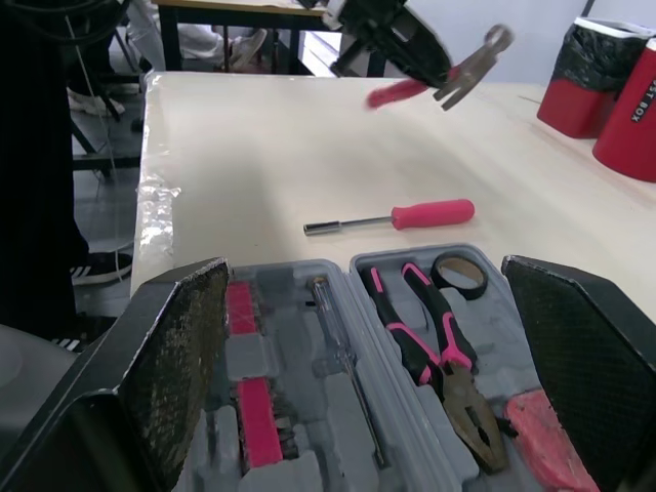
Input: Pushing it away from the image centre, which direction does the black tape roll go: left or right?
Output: right
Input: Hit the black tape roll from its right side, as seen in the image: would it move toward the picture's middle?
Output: yes
